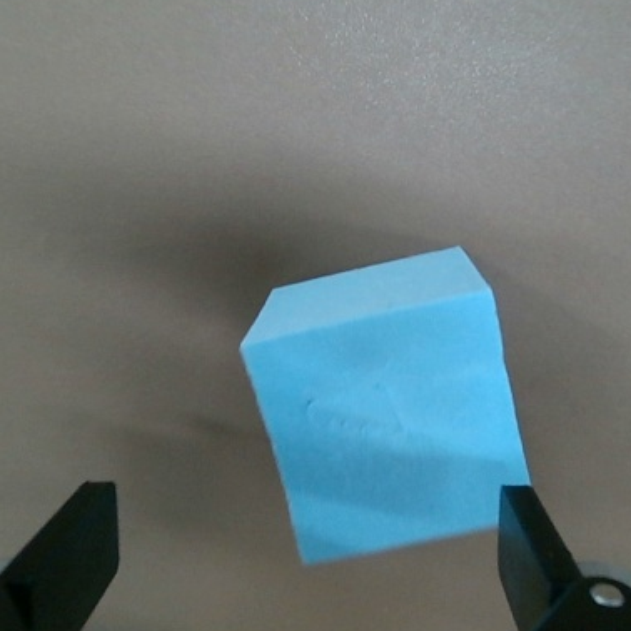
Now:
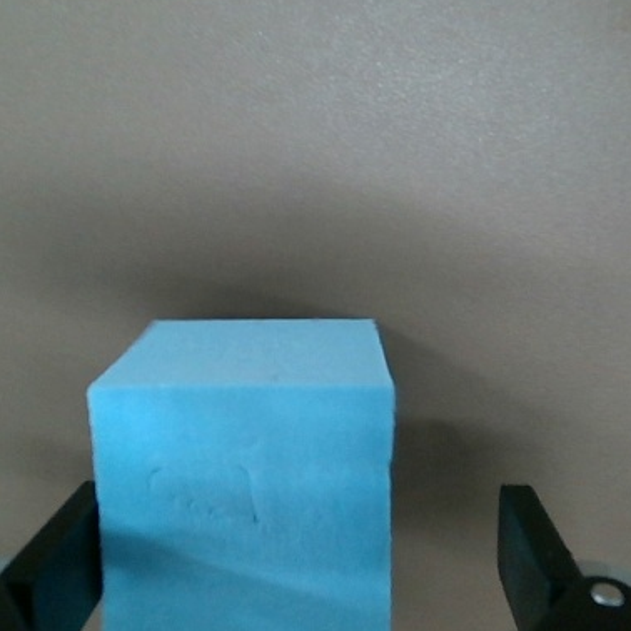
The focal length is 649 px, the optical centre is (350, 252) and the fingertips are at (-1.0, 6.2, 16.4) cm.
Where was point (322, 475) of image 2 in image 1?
[448, 378]
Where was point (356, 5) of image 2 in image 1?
out of view
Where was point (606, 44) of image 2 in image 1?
out of view
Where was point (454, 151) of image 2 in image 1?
[540, 121]
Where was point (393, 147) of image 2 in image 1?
[484, 119]
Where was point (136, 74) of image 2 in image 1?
[251, 53]
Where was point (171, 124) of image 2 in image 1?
[283, 99]
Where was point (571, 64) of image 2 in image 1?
out of view
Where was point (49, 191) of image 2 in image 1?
[171, 160]
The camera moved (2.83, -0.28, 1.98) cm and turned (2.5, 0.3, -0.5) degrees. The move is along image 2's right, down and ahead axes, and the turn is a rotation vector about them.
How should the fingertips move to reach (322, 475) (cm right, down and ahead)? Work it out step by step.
In image 1: (448, 378)
Lens distortion: small
Corrected for the turn = (448, 378) rotated by (-2.5, -0.3, 0.5) degrees = (444, 408)
Shift in x = 444 - 322 = 122 px
Pixels from centre = 444 - 350 = 94 px
Depth = (focal length * move right - pixels from centre * move ahead) / shift = (649 * 2.83 - 94 * 1.98) / 122 = (1836.67 - 186.12) / 122 = 1650.55 / 122 = 13.5 cm
Right of the camera = (x - centre x) * depth / focal length = (322 - 350) * 13.5 / 649 = -0.6 cm
Down from the camera = (y - centre y) * depth / focal length = (475 - 252) * 13.5 / 649 = 4.6 cm
From the fingertips = (right, down, depth) - fingertips = (-0.6, 4.6, 13.5) - (-1.0, 6.2, 16.4) = (0.4, -1.6, -2.9) cm
Between the fingers? no
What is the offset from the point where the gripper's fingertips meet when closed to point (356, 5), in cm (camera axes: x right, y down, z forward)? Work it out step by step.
In image 1: out of view, so can't triangulate
Depth by eye ~ 17.2 cm
Right of the camera = (x - centre x) * depth / focal length = (356 - 350) * 17.2 / 649 = 0.2 cm
Down from the camera = (y - centre y) * depth / focal length = (5 - 252) * 17.2 / 649 = -6.5 cm
From the fingertips = (right, down, depth) - fingertips = (0.2, -6.5, 17.2) - (-1.0, 6.2, 16.4) = (1.2, -12.7, 0.8) cm
Between the fingers? no
